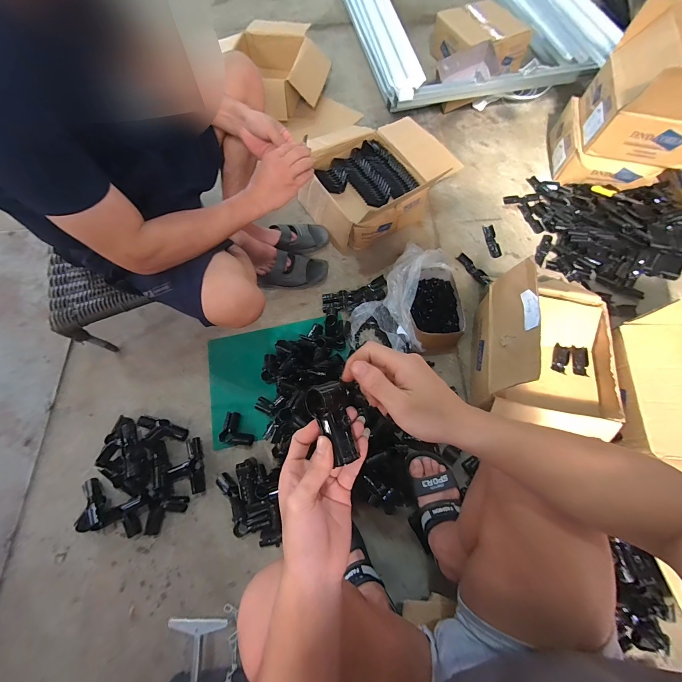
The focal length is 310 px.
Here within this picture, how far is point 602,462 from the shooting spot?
29.2 centimetres

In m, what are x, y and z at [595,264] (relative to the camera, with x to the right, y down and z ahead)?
(0.762, -0.230, 0.934)

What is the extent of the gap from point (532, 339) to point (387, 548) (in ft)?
1.85

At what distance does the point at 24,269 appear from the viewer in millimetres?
1023

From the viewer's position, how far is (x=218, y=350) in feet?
3.01

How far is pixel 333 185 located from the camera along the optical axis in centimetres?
101.6

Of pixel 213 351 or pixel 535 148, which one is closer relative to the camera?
pixel 213 351

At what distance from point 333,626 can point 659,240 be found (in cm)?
126.2

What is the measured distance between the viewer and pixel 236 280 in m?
0.59

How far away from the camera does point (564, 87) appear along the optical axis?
1.23 meters

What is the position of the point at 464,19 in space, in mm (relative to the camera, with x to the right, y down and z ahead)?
(488, -1270, 1232)

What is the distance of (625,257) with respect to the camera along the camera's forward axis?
92.8 centimetres

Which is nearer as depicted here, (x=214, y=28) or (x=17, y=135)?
(x=17, y=135)

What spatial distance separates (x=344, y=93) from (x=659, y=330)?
4.618ft

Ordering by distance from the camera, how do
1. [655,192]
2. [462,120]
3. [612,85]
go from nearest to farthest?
[612,85] → [655,192] → [462,120]

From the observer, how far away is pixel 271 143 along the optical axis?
672 mm

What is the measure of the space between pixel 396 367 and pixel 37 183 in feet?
1.85

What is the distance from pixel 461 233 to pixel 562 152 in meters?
0.43

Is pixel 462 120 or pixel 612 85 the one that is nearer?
pixel 612 85

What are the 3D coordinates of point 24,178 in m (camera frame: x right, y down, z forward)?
(-0.440, -0.227, 0.434)

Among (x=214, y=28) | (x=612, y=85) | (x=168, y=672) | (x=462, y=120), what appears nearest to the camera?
(x=168, y=672)

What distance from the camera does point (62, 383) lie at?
0.89m

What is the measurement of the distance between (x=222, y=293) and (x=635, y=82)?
1.22 m
